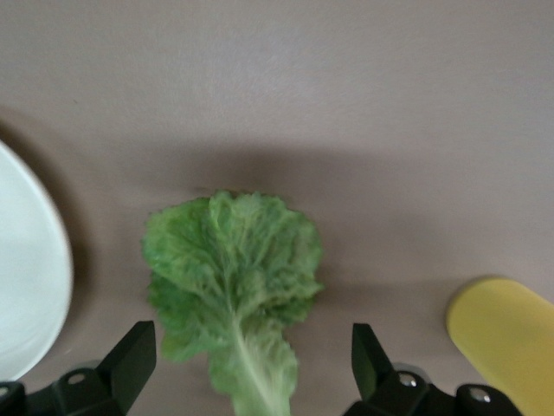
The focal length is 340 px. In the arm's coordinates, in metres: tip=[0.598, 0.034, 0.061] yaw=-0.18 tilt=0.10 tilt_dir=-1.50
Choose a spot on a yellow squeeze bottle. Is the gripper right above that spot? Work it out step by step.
Yellow squeeze bottle: pixel (502, 341)
Spot straight below the gripper: (259, 288)
Gap right in the picture ≈ 0.140 m
Gap up in the picture ≈ -0.023 m
Picture right, in the arm's axes = (cos(yaw), sin(yaw)) = (cos(-0.18), sin(-0.18)) = (0.984, -0.179)
Picture up, in the arm's axes = (-sin(yaw), cos(yaw)) = (0.179, 0.984)
Move = gap right * picture right + gap up * picture up = 0.140 * (0.984, -0.179) + (-0.023) * (0.179, 0.984) = (0.134, -0.048) m
Goal = tip + move = (0.598, 0.034) + (0.134, -0.048) = (0.732, -0.014) m
Length of the move = sqrt(0.134^2 + (-0.048)^2) = 0.142 m
Lined up (within 0.02 m)? 0.142 >= 0.02, so no
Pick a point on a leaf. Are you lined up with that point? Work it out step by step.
Leaf: pixel (231, 264)
Spot straight below the gripper: (259, 288)
Gap right in the picture ≈ -0.018 m
Gap up in the picture ≈ 0.013 m
Picture right, in the arm's axes = (cos(yaw), sin(yaw)) = (cos(-0.18), sin(-0.18)) = (0.984, -0.179)
Picture up, in the arm's axes = (-sin(yaw), cos(yaw)) = (0.179, 0.984)
Move = gap right * picture right + gap up * picture up = -0.018 * (0.984, -0.179) + 0.013 * (0.179, 0.984) = (-0.015, 0.016) m
Goal = tip + move = (0.598, 0.034) + (-0.015, 0.016) = (0.583, 0.050) m
Length of the move = sqrt((-0.015)^2 + 0.016^2) = 0.022 m
Lined up (within 0.02 m)? 0.022 >= 0.02, so no
